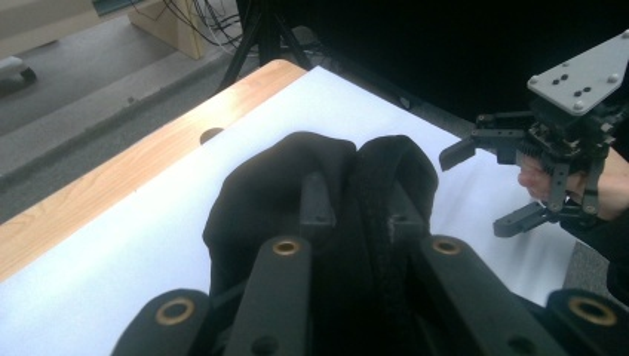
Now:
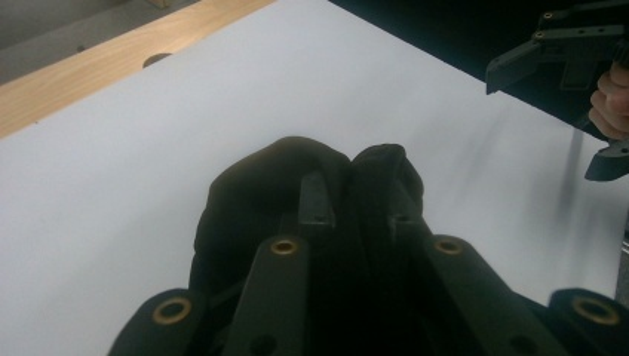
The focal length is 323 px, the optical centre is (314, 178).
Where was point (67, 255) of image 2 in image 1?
[164, 285]
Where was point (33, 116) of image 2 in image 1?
[129, 184]
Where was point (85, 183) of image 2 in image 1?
[170, 234]
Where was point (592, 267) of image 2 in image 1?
[539, 293]
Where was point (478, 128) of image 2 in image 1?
[456, 181]
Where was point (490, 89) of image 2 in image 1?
[445, 168]
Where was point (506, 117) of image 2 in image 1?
[480, 171]
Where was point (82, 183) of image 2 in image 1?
[168, 234]
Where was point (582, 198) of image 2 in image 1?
[537, 237]
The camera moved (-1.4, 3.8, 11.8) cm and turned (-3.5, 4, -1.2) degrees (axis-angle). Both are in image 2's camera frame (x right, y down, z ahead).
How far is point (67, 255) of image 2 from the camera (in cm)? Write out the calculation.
In image 1: (164, 285)
Lens distortion: small
With the camera's turn undone = (164, 285) rotated by (3.5, -4, 1.2) degrees = (137, 263)
Shift in x = 137 - 67 = 70 px
Pixels from centre = 137 - 314 = -177 px
Depth = (focal length × move right - pixels from centre × move ahead) / shift = (323 × (-1.4) - (-177) × 11.8) / 70 = (-452.2 - (-2088.6)) / 70 = 1636.4 / 70 = 23.4 cm
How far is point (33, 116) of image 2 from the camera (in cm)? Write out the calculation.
In image 1: (129, 184)
Lens distortion: small
With the camera's turn undone = (129, 184) rotated by (3.5, -4, 1.2) degrees = (98, 160)
Shift in x = 98 - 33 = 65 px
Pixels from centre = 98 - 314 = -216 px
Depth = (focal length × move right - pixels from centre × move ahead) / shift = (323 × (-1.4) - (-216) × 11.8) / 65 = (-452.2 - (-2548.8)) / 65 = 2096.6 / 65 = 32.3 cm
